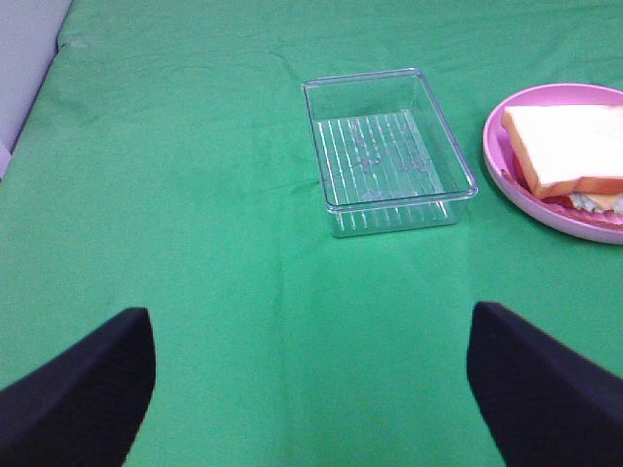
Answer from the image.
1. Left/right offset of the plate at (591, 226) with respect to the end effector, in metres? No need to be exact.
Right: 0.24 metres
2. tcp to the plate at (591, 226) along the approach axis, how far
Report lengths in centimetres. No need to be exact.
27 centimetres
